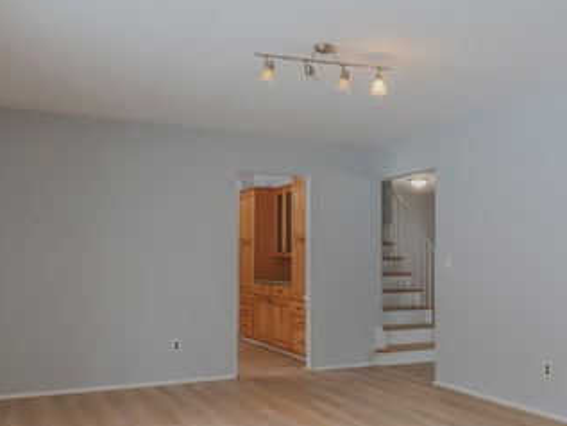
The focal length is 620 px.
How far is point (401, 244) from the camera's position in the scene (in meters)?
8.16

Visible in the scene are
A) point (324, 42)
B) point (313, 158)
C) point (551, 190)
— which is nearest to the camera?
point (324, 42)

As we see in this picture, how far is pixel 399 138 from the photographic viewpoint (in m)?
6.55

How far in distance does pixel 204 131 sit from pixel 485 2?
3587 mm

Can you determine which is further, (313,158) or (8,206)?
(313,158)

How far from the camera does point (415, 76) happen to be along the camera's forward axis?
4440 millimetres

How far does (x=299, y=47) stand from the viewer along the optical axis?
390 cm

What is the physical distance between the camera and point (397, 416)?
4.64 m

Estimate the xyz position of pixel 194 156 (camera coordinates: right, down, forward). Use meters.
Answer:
(-0.87, -0.54, 6.20)

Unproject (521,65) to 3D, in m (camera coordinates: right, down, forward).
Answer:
(1.60, -0.98, 4.19)

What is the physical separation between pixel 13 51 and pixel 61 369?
2.84m

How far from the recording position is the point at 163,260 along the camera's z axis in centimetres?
600

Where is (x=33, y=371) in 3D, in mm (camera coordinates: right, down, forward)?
(-2186, 1392, 5452)

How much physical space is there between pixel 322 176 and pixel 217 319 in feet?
6.27

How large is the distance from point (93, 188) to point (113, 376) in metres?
1.73

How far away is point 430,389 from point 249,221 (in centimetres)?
453

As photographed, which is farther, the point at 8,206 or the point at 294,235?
the point at 294,235

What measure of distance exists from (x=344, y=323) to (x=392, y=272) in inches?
54.5

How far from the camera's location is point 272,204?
928 cm

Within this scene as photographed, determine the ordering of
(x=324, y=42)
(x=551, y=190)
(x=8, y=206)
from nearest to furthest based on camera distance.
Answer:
(x=324, y=42)
(x=551, y=190)
(x=8, y=206)

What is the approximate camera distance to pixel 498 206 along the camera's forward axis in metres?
5.19

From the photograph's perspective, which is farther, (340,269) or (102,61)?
(340,269)

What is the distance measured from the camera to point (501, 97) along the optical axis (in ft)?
16.4
